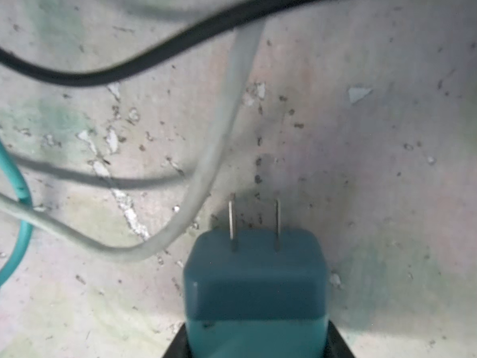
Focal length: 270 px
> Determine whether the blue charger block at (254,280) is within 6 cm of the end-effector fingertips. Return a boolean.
True
